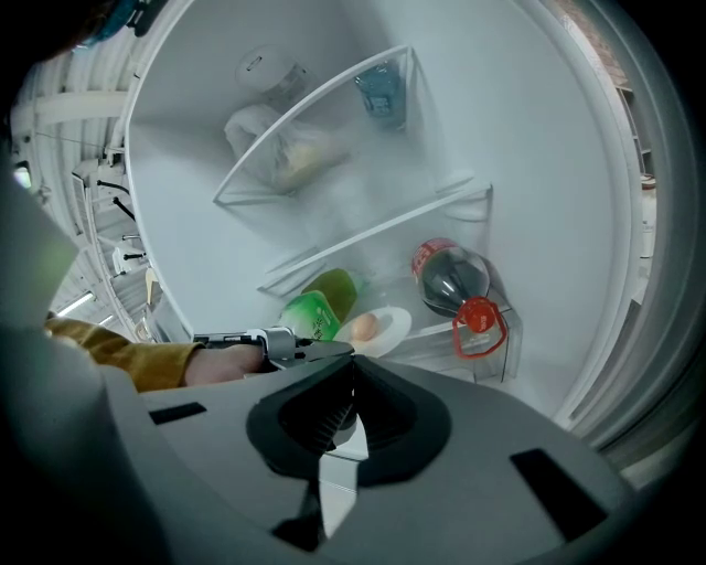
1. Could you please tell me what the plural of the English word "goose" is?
The plural of "goose" is "geese".
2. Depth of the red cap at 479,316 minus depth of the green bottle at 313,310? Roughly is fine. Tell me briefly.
Around -0.15 m, I think.
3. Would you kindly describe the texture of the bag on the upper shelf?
The bag looks thin, crinkled and partly see-through.
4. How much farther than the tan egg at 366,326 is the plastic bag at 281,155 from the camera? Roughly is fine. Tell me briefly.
The plastic bag at 281,155 sits 0.08 m further back.
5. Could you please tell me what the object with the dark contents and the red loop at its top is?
It is a large plastic bottle of dark liquid, which looks like a soft drink.
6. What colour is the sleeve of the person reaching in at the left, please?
The sleeve is a mustard yellow colour.
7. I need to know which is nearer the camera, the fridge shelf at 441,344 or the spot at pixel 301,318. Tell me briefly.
I'd say the fridge shelf at 441,344.
